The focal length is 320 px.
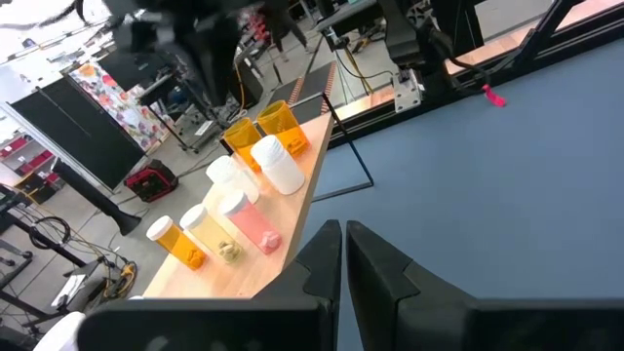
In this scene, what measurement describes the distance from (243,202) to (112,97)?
446.8 centimetres

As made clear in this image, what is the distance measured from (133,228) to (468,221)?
357.4 cm

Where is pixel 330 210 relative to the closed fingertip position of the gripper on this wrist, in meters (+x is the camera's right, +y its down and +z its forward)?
(0.016, 0.034, 0.426)

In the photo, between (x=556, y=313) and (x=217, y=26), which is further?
(x=217, y=26)

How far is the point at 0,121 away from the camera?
3674mm

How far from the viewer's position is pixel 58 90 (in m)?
3.46

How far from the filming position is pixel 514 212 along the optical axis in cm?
36.0

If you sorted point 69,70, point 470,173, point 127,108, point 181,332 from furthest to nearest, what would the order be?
point 127,108
point 69,70
point 470,173
point 181,332

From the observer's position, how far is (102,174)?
364.8 cm

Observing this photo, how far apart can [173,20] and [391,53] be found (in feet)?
1.21

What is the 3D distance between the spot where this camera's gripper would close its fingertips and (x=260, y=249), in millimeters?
202

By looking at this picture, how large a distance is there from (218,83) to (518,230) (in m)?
0.35

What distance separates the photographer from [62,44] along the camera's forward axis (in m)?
3.73

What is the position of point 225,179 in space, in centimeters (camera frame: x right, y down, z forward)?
(-10.0, 0.2, 35.4)

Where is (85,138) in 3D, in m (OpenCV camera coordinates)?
(-2.629, -0.453, 3.581)

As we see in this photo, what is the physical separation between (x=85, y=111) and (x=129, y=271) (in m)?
2.20

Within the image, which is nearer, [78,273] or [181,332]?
[181,332]

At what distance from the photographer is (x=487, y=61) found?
0.58m

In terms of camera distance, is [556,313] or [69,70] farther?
[69,70]

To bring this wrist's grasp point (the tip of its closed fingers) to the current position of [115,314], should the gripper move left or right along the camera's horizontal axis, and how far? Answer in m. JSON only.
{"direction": "left", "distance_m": 0.032}

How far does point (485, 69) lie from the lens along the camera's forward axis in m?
0.57

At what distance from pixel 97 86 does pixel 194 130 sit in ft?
3.92

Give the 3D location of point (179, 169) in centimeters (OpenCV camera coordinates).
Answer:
(-164.8, -11.4, 384.7)

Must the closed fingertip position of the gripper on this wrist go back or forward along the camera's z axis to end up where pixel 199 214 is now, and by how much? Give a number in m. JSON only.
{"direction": "forward", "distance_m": 0.173}

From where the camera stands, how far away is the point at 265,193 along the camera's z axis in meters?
0.38

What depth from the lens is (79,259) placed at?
2.80 metres

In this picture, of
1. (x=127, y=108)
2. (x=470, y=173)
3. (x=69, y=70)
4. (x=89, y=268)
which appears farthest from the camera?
(x=127, y=108)
